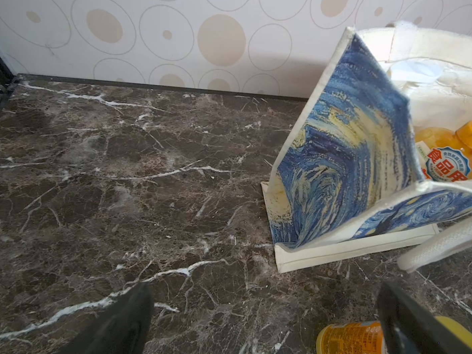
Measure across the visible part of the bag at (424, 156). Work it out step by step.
True size ≈ 23.7 cm
Edge pixels: (424, 28), (425, 263)
Size in pixels = √((425 − 424)² + (263 − 28)²) = 235 px
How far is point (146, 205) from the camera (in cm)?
36.4
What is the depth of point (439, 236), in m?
0.197
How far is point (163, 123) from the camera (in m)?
0.459
